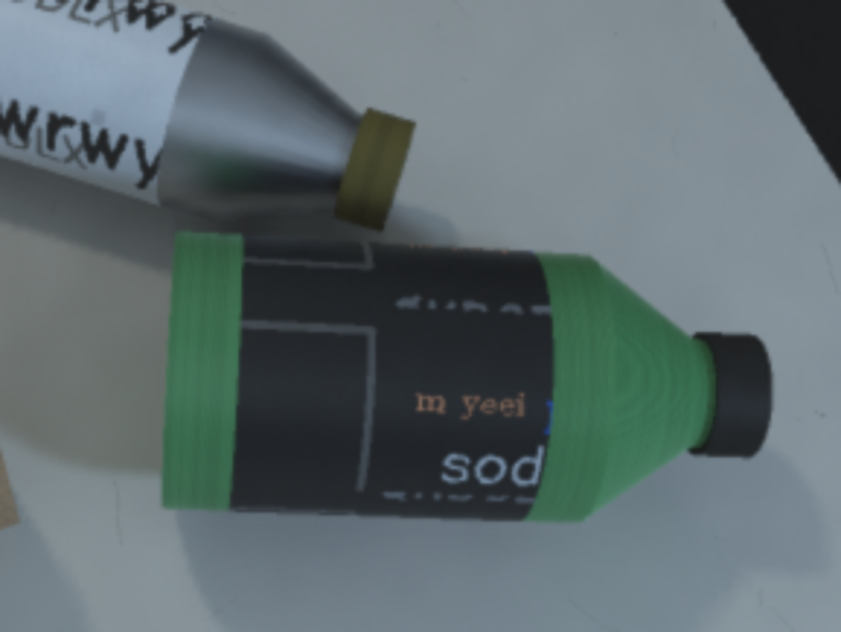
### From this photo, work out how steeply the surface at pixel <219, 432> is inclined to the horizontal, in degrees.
49

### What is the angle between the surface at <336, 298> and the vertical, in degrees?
83

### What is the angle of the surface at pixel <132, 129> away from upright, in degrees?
37

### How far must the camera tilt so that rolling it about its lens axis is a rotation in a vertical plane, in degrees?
61

